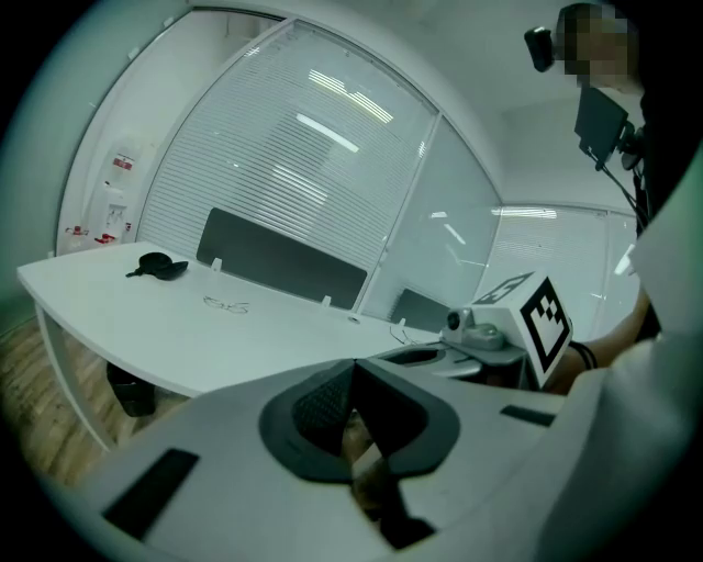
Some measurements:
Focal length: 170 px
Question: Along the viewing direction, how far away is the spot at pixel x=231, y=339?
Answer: 11.8 in.

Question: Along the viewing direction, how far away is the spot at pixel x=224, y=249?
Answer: 22.1 in.

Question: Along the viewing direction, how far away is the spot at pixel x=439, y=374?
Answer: 3.3 in.

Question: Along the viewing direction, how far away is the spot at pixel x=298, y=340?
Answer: 16.5 in.

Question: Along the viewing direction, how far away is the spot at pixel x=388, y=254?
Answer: 34.9 in.

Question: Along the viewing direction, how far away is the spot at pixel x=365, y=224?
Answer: 31.7 in.

